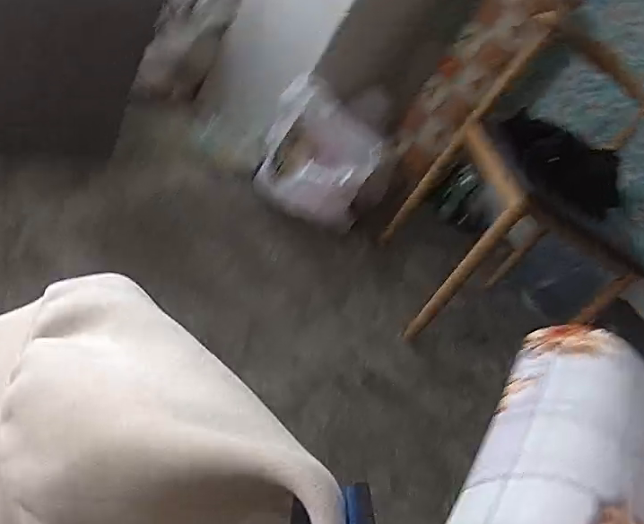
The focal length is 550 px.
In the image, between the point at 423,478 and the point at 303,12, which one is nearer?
the point at 423,478

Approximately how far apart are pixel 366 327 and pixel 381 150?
20.38 inches

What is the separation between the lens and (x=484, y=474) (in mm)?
359

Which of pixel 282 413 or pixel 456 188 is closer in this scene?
pixel 282 413

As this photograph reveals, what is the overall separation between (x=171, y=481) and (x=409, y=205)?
1264 millimetres

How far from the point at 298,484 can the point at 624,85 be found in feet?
4.434

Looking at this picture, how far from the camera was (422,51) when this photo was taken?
1.542 metres

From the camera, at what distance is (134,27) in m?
0.887

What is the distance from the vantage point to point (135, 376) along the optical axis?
116mm

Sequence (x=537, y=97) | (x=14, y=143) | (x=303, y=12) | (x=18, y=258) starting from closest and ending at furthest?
(x=18, y=258) < (x=14, y=143) < (x=303, y=12) < (x=537, y=97)

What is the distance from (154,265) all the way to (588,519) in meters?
0.830

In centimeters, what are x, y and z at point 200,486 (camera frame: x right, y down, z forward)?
(-2.4, 4.3, 9.8)

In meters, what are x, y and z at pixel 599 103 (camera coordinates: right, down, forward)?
(0.811, -0.506, 1.454)

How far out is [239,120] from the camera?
140.3 cm

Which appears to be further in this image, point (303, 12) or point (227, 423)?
point (303, 12)

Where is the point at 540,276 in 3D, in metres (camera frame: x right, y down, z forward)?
(0.647, 0.026, 1.553)

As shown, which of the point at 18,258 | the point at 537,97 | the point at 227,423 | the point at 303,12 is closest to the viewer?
the point at 227,423

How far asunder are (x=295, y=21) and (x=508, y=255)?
88.5 cm

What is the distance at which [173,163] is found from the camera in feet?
3.976

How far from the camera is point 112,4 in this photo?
0.836m

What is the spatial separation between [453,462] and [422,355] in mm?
253

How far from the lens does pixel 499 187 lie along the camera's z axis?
1001mm

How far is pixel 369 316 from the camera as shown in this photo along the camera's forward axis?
114.5 cm
